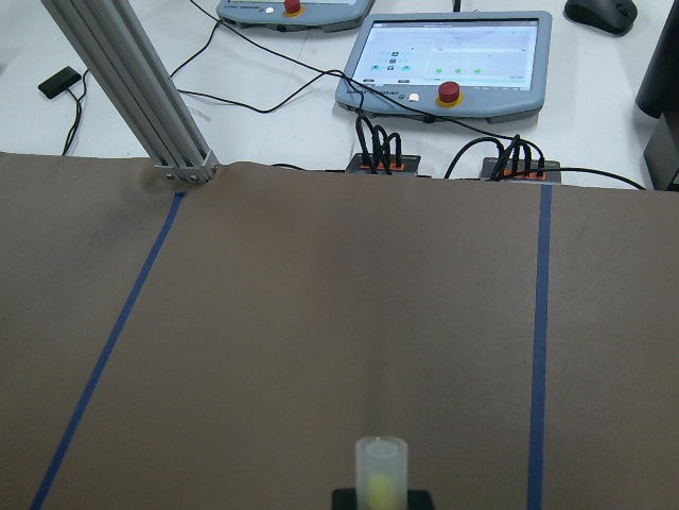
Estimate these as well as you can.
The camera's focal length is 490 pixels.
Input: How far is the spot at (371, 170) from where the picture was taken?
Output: Depth: 62.9 cm.
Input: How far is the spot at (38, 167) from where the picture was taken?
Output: Depth: 65.3 cm.
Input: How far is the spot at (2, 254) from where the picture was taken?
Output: Depth: 58.0 cm.
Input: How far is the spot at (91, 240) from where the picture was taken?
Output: Depth: 56.6 cm.
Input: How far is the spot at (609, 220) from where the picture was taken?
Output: Depth: 46.2 cm.
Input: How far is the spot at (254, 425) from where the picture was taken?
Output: Depth: 41.9 cm.
